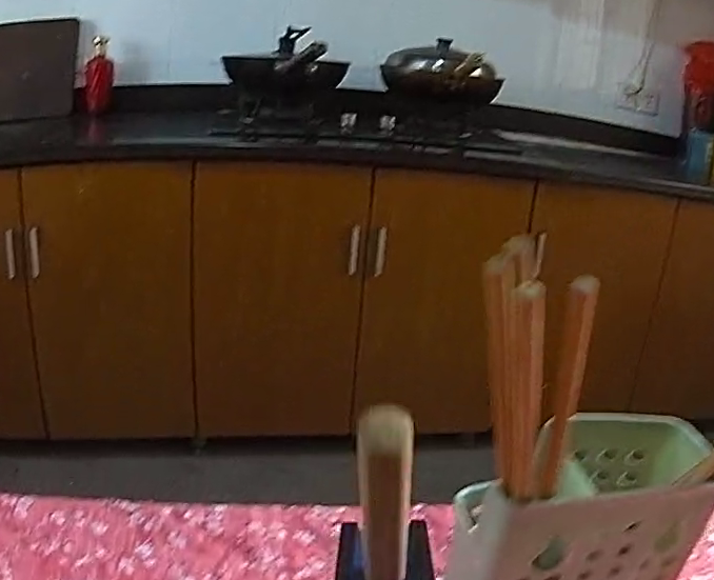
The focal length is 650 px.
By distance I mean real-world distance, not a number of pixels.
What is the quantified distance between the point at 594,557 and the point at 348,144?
1148 mm

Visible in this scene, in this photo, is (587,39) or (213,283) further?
(587,39)

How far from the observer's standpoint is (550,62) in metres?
1.869

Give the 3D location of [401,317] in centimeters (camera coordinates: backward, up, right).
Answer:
(-146.4, -6.1, 10.1)

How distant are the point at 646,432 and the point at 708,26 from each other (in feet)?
7.080

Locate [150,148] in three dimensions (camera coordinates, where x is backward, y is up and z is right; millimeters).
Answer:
(-1247, 293, -416)

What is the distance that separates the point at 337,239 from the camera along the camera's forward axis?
54.25 inches

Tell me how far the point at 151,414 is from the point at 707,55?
78.50 inches

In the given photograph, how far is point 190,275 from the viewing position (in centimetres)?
134.7

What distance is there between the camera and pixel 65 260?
1282 millimetres

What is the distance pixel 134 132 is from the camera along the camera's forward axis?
4.458ft

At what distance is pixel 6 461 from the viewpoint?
137.8 cm

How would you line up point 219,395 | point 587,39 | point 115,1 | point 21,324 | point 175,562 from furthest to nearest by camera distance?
point 587,39, point 115,1, point 219,395, point 21,324, point 175,562

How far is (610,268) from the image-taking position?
150.8 centimetres

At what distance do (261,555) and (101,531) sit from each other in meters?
0.112

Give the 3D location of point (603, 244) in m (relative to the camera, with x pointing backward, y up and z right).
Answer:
(-1.482, 0.121, 0.590)

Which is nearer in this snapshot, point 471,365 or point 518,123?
point 471,365

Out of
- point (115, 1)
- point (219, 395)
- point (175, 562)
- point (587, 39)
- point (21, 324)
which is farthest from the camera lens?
point (587, 39)

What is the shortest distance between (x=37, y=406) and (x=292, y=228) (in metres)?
0.732

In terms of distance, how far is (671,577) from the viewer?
29.1cm

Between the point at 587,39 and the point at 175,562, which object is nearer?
the point at 175,562

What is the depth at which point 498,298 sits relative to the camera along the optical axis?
0.176 metres

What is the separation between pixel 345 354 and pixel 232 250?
35.5cm
